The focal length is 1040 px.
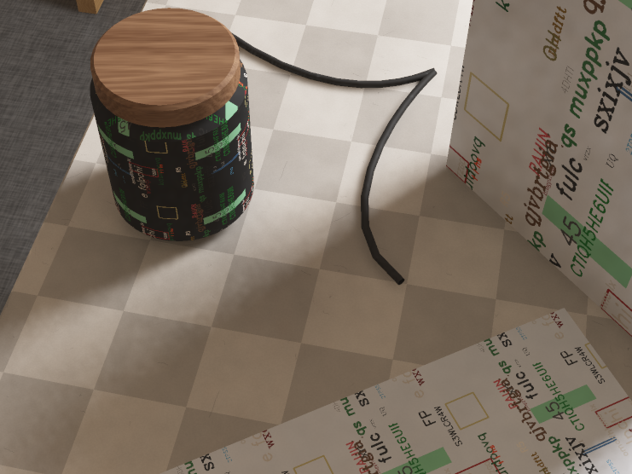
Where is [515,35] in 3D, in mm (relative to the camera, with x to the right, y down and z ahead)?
(95, -96, 492)

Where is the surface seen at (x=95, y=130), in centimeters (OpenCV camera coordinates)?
(-13.2, -6.4, 61.9)

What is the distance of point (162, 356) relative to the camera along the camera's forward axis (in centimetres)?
52.5

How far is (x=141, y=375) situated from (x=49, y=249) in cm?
9.8

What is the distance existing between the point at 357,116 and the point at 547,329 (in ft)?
0.59

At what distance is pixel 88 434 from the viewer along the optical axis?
49.8 cm

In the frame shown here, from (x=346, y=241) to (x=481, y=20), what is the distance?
0.14m

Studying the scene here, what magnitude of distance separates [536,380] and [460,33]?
25.7 centimetres

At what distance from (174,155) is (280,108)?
13.8 centimetres

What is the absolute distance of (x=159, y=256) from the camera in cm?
56.3

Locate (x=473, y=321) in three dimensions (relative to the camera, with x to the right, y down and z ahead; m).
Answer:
(0.082, 0.044, 0.539)

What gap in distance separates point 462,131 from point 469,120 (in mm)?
12

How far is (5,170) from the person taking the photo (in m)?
1.66

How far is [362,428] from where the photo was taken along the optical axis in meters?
0.50

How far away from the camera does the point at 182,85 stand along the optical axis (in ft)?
1.62

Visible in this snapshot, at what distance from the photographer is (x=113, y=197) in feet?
1.93

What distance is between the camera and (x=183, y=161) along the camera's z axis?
1.678ft

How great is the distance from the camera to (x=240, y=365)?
52.2 centimetres
